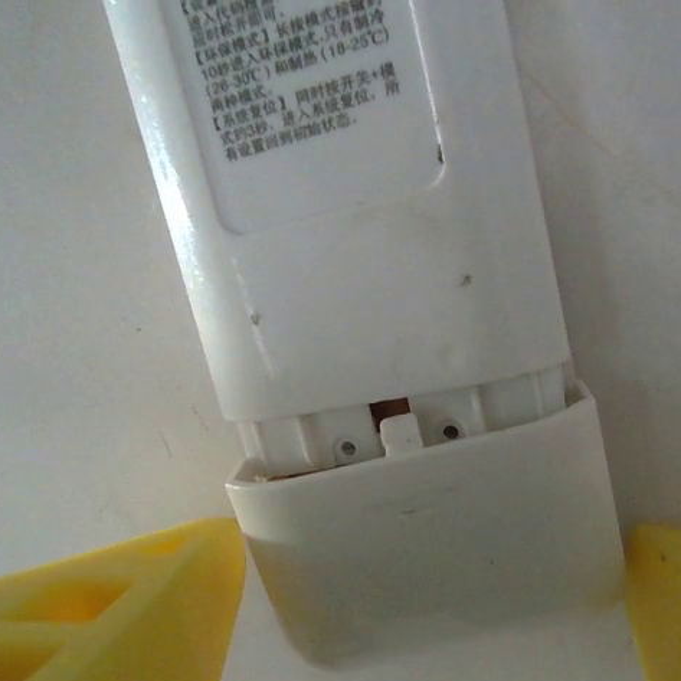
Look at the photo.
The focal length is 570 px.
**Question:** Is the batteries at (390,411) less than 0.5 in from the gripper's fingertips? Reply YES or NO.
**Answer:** NO

